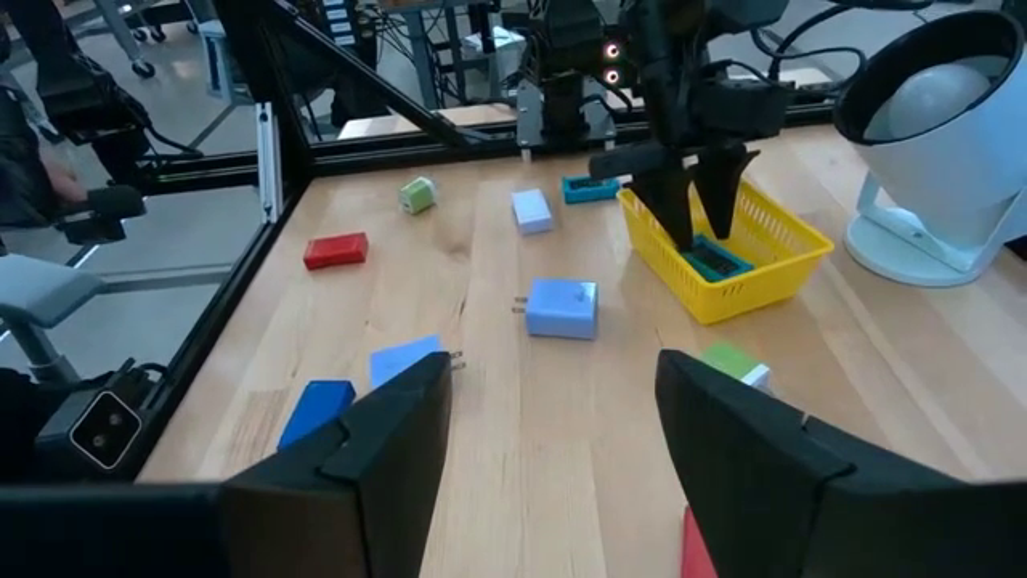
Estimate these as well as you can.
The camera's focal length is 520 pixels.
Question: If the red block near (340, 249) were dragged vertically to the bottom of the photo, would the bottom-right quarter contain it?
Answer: no

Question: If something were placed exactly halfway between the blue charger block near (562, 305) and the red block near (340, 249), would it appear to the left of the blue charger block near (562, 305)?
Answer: yes

